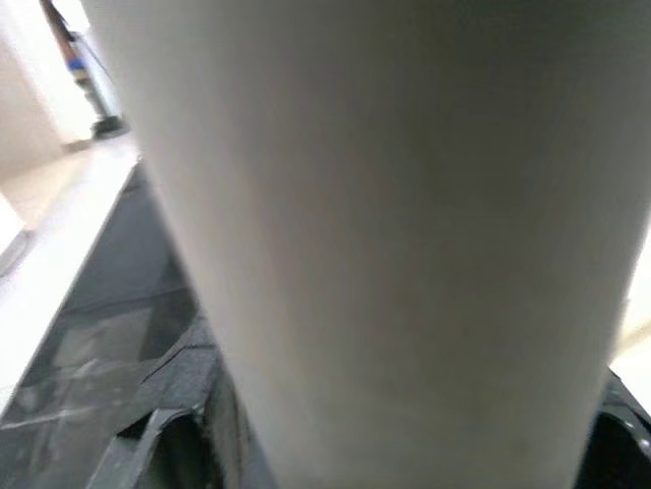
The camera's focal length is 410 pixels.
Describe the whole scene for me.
A smooth, pale, blurry object that narrows toward the bottom fills most of the view, with dark gripper parts at the lower edges. On the left there's a dark, glossy surface with a light strip beside it. The background is bright and washed out, with some blurred items at the top left.
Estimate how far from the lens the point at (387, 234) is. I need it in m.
Approximately 0.065 m.
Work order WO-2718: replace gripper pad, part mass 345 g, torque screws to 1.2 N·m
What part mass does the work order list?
345 g
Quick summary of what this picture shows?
A close-up of a pale, out-of-focus tapered object between dark gripper parts, above a dark shiny surface.
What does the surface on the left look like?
Dark and glossy, with a light border
